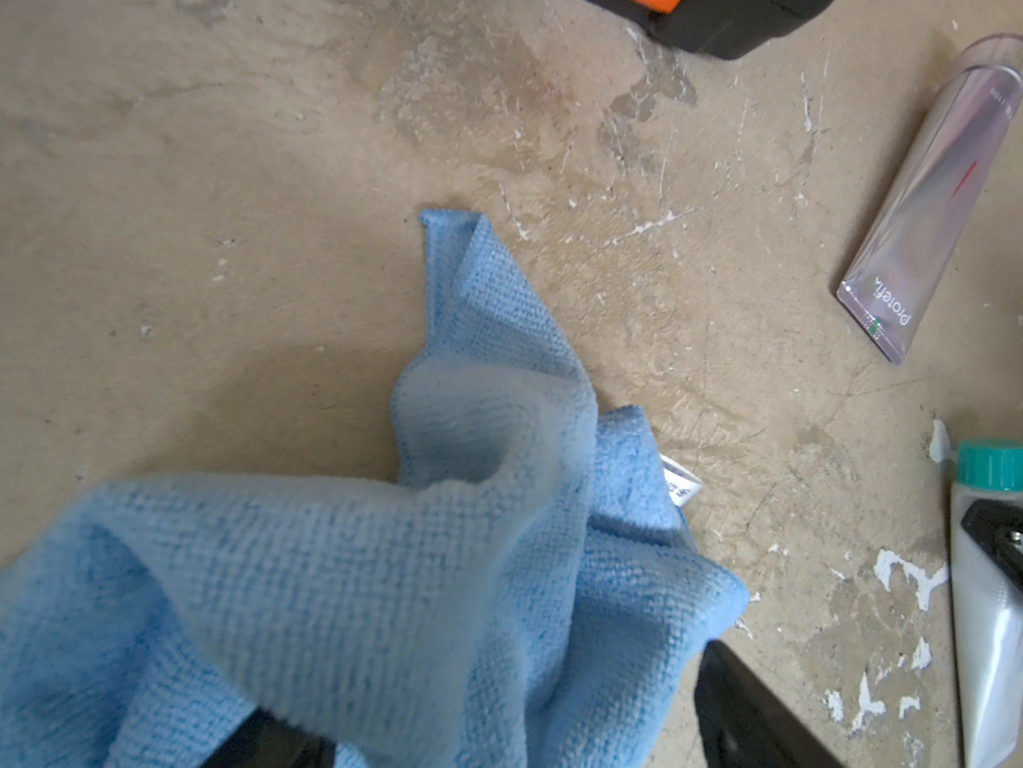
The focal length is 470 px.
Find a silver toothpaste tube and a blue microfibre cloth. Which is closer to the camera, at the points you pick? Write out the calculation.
Silver toothpaste tube: at (890, 282), depth ≈ 21.7 cm
Blue microfibre cloth: at (344, 592), depth ≈ 7.0 cm
Compare the depths: 7.0 < 21.7
Closer to the camera: blue microfibre cloth
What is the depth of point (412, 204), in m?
0.144
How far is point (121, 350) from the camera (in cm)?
11.5
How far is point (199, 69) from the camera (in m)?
0.125
